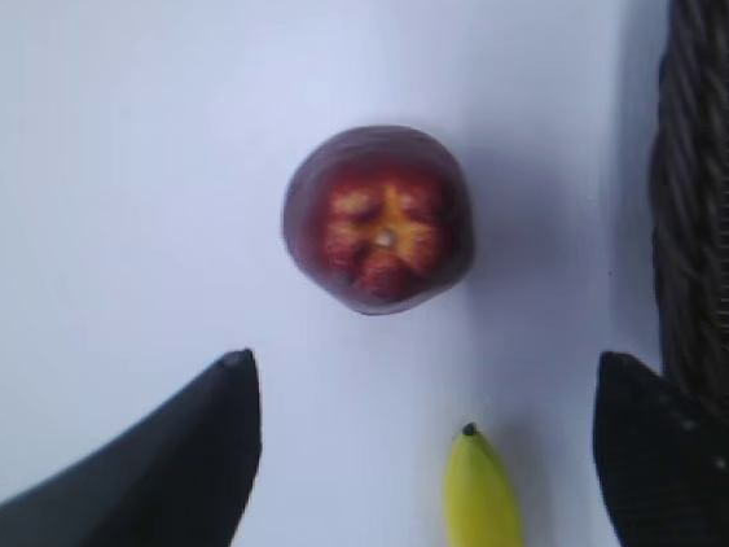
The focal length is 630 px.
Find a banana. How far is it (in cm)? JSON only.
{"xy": [482, 500], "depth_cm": 24.8}
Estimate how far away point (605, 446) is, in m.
0.111
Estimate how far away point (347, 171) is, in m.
0.195
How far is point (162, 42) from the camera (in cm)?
25.5
